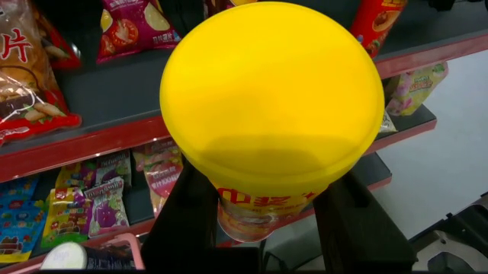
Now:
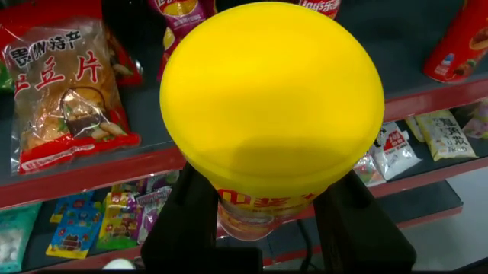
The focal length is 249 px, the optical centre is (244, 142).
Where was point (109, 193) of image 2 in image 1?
[52, 190]
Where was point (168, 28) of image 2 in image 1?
[105, 10]
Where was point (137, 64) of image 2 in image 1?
[74, 47]
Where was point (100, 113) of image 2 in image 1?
[33, 93]
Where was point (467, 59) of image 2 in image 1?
[373, 40]
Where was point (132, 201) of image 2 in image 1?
[80, 196]
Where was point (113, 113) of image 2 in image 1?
[49, 93]
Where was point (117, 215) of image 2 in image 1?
[63, 211]
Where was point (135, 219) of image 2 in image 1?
[84, 214]
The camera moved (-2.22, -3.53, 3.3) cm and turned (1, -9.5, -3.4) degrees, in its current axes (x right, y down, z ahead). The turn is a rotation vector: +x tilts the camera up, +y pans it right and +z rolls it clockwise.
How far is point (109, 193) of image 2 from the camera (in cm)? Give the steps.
In image 1: (52, 190)
Lens distortion: small
With the camera's turn undone = (52, 190) rotated by (-1, 9.5, 3.4) degrees = (108, 180)
Shift in y = 180 − 193 = -13 px
Pixels from centre = 180 − 142 = 38 px
Depth = (focal length × move down − pixels from centre × move ahead) ÷ shift = (249 × (-3.53) − 38 × 3.3) ÷ (-13) = (-878.97 − 125.4) ÷ (-13) = -1004.37 ÷ (-13) = 77.3 cm
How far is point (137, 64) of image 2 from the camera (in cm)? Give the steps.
In image 1: (74, 47)
Lens distortion: small
With the camera's turn undone = (74, 47) rotated by (-1, 9.5, 3.4) degrees = (135, 52)
Shift in y = 52 − 64 = -12 px
Pixels from centre = 52 − 142 = -90 px
Depth = (focal length × move down − pixels from centre × move ahead) ÷ shift = (249 × (-3.53) − (-90) × 3.3) ÷ (-12) = (-878.97 − (-297)) ÷ (-12) = -581.97 ÷ (-12) = 48.5 cm
